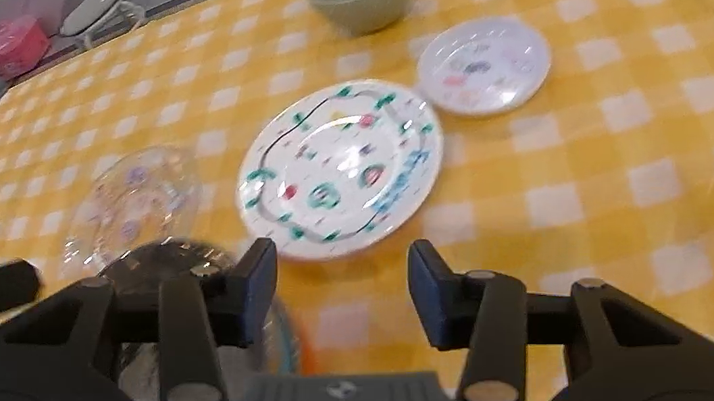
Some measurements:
- Determine the physical width of the small white plate located at (485, 67). Use a full sentence.
- The real width of the small white plate located at (485, 67) is roughly 9.9 cm.
- Please report the distance between the lens and the small white plate located at (485, 67). Use a full sentence.
- The estimated depth of the small white plate located at (485, 67) from the camera is 36.7 cm.
